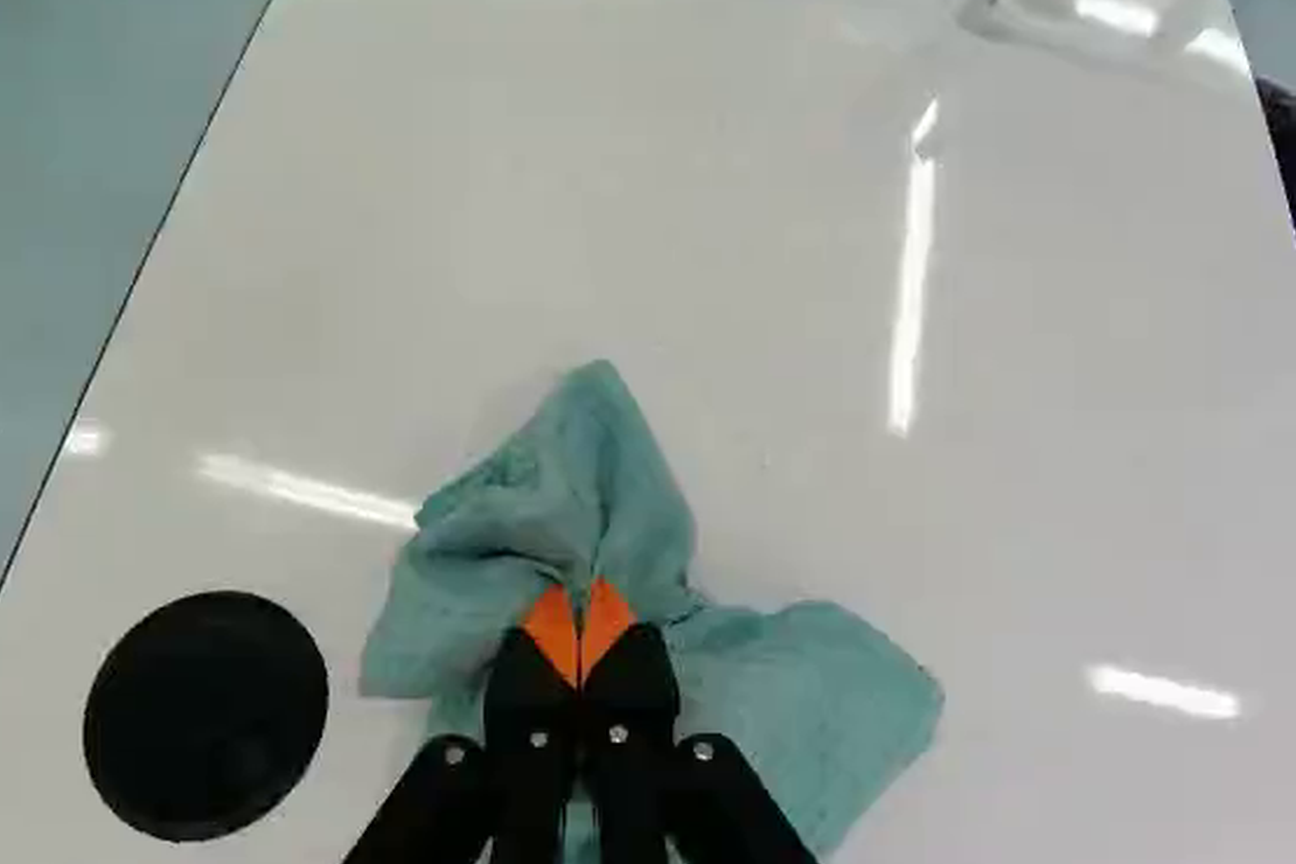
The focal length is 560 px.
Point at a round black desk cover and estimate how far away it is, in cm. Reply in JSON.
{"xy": [204, 713], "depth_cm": 20.9}
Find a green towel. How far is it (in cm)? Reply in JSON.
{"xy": [799, 701], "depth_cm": 20.0}
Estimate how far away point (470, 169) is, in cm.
28.2
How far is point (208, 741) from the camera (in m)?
0.207
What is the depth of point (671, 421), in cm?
25.2
